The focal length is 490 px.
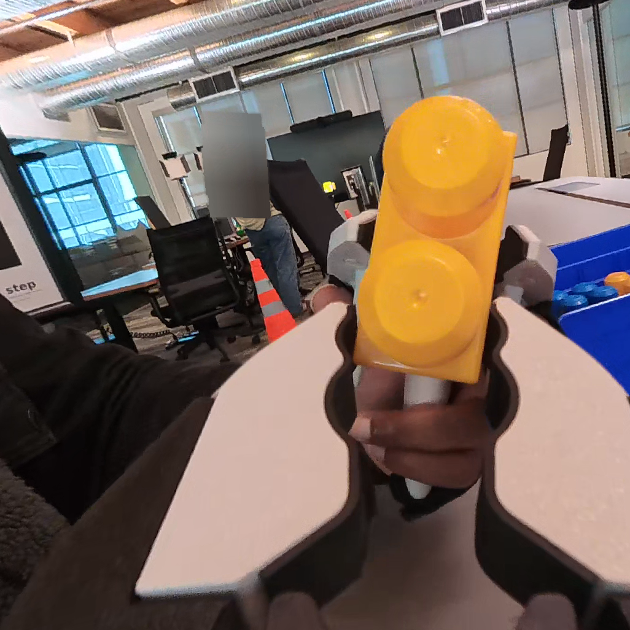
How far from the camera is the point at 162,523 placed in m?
0.075

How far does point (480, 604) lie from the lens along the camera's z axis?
0.769 feet

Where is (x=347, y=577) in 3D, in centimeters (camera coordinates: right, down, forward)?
(0.5, 4.1, 7.5)

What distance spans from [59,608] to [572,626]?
61 millimetres

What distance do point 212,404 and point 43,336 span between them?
0.377 metres

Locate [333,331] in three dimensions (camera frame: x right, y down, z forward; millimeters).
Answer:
(5, 4, 114)

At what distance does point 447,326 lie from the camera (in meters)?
0.103

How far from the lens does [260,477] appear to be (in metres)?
0.079

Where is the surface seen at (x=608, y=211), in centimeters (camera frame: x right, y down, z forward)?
(53.7, -19.0, 82.3)

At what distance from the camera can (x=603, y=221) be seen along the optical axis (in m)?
0.746

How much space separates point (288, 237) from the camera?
3513 millimetres

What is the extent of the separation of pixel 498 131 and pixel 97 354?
1.302 feet

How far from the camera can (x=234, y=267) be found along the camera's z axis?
436.2cm

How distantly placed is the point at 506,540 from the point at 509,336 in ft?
0.165

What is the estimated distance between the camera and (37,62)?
5.627 metres

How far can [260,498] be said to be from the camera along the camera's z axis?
0.076 metres
